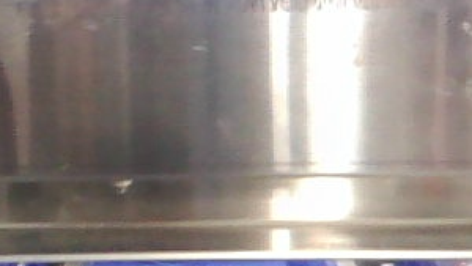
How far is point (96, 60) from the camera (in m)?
0.274
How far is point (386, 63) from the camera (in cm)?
27.1
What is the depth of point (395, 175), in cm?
31.4
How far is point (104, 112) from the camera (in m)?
0.278
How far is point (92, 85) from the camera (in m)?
0.277
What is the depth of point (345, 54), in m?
0.272
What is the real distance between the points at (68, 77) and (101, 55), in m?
0.014
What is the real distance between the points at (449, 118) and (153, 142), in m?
0.106
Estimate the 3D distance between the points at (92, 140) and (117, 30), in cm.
4.1
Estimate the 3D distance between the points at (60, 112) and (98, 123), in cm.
1.4
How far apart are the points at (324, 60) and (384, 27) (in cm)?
2.3
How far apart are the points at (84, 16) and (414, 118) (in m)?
0.122
